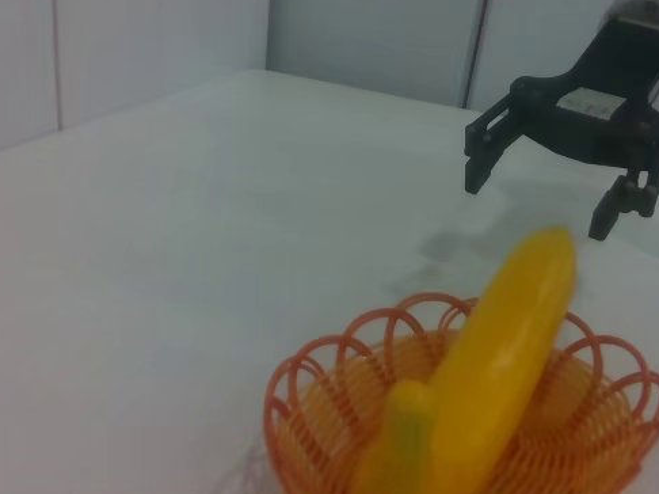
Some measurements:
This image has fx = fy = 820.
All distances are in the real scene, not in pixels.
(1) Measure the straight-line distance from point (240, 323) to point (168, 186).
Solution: About 21.6 centimetres apart.
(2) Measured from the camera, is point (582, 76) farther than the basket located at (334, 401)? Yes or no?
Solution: yes
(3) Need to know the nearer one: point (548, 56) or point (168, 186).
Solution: It looks like point (168, 186) is nearer.
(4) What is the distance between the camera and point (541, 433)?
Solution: Around 39.3 centimetres.
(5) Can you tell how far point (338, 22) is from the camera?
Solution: 104.0 centimetres, roughly.
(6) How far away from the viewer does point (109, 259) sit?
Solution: 53.0 centimetres, roughly.
